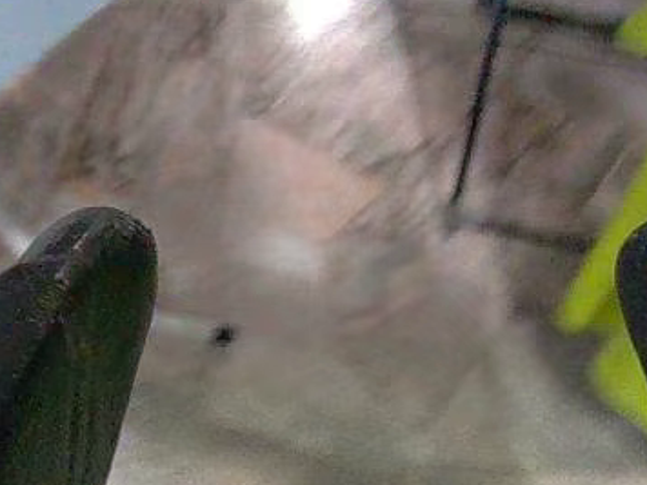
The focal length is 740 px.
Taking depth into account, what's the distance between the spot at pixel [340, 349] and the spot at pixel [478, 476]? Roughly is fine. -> Approximately 0.24 m.
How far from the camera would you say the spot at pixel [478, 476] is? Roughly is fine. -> 0.90 m from the camera.
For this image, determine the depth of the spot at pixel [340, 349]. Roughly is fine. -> 1.00 m, roughly.
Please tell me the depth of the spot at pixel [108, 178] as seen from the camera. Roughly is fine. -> 1.21 m from the camera.
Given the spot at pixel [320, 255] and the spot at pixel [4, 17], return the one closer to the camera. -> the spot at pixel [4, 17]
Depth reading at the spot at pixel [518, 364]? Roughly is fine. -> About 1.01 m from the camera.
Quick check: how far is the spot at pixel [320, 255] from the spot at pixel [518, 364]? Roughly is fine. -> I get 0.33 m.
